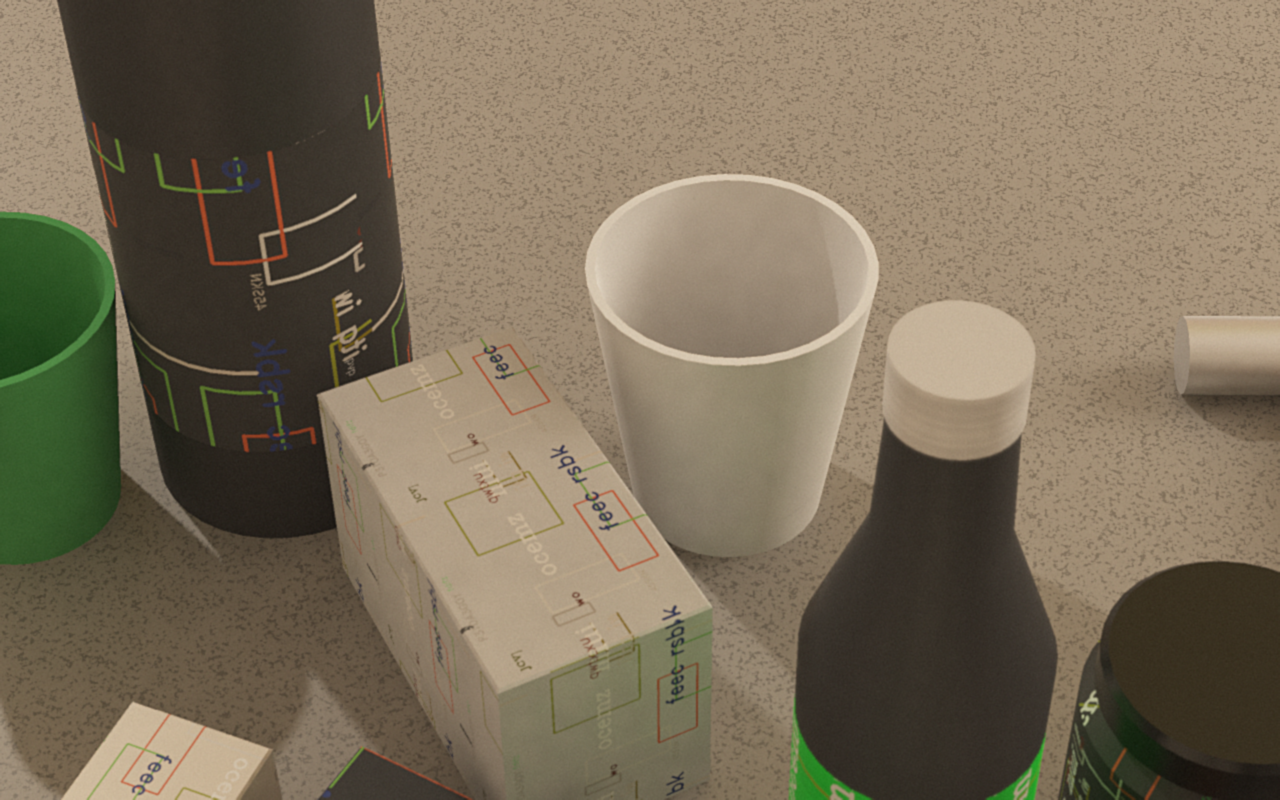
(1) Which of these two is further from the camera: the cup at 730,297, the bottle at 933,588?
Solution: The cup
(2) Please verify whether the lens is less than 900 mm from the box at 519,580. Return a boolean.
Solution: True
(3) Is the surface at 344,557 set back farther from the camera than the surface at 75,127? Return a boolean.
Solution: False
